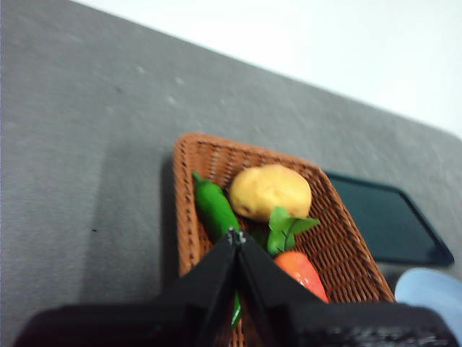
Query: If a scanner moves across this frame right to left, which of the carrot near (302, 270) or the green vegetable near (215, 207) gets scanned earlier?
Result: the carrot
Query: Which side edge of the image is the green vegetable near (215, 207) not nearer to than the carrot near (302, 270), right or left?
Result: right
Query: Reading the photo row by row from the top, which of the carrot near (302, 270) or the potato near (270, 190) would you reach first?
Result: the potato
